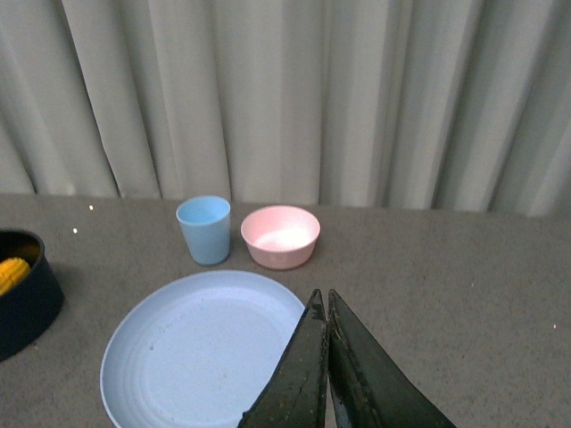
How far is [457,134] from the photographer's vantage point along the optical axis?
2.061ft

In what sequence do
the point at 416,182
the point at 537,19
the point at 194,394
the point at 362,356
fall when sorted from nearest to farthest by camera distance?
the point at 362,356 < the point at 194,394 < the point at 537,19 < the point at 416,182

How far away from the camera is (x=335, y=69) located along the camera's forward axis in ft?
1.899

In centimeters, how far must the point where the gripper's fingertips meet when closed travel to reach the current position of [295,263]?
42.1

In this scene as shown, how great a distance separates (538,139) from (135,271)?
697 mm

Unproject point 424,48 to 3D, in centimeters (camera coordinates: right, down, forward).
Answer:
(21.6, -26.6, 55.1)

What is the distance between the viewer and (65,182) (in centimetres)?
72.3

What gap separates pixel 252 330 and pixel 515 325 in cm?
32.4

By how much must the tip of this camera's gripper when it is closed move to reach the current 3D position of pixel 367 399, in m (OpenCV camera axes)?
(0.007, 0.010, -0.037)

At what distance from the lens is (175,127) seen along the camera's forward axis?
61.2 centimetres

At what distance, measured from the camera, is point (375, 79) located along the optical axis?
0.556 metres

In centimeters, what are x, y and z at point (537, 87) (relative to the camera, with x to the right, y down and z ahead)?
(40.5, -21.0, 56.6)

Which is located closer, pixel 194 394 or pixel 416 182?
pixel 194 394

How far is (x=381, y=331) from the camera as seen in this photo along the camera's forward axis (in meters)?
0.429

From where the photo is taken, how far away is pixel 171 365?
38.6 centimetres

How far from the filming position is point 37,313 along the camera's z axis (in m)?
0.423

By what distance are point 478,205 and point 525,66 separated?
24.9 centimetres

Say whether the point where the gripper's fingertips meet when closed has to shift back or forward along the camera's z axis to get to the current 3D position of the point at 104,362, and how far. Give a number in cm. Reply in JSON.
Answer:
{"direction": "forward", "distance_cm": 26.3}

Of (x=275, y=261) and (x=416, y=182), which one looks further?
(x=416, y=182)

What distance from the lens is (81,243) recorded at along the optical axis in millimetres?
588

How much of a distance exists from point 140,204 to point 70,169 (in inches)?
6.02

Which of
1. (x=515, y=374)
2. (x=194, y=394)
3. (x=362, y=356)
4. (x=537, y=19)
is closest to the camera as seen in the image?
(x=362, y=356)

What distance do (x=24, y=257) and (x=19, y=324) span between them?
129 millimetres

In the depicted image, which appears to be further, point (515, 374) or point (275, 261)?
point (275, 261)

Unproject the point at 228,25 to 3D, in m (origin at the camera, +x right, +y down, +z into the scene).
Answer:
(-0.087, -0.293, 0.536)

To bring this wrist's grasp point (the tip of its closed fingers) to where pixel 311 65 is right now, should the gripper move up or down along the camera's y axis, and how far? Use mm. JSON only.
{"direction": "up", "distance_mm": 264}

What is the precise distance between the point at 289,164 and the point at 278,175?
0.104 feet
